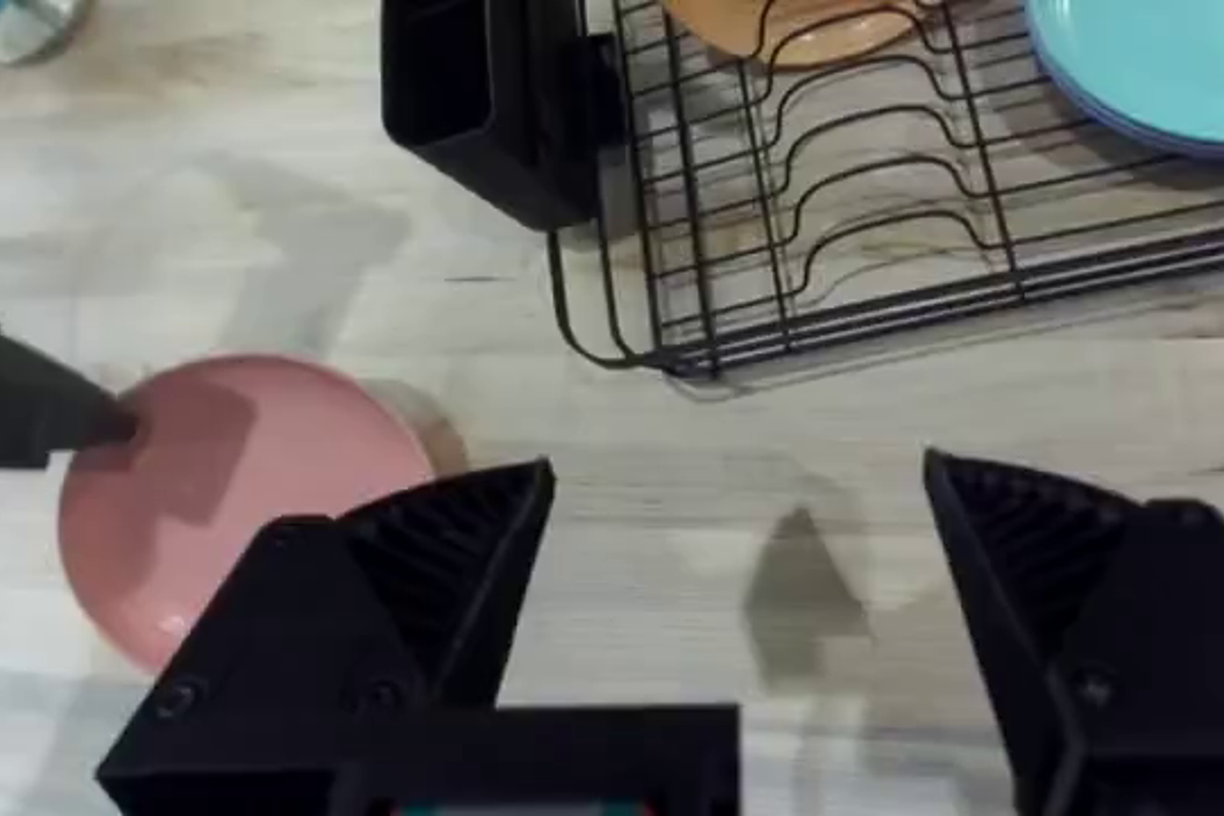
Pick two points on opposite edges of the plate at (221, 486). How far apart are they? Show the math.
Actual span ≈ 16.8 cm
Edge pixels: (69, 583), (354, 382)
Span in the image = √((354 − 69)² + (583 − 382)²) = 349 px
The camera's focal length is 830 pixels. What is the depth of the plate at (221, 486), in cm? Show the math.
Depth = focal length × actual span ÷ span in the image = 830 × 16.8 ÷ 349 = 40.0 cm
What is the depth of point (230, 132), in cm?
53.6
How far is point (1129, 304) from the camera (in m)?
0.38
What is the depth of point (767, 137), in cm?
44.2
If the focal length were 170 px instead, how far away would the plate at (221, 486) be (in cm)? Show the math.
Depth = focal length × actual span ÷ span in the image = 170 × 16.8 ÷ 349 = 8.2 cm
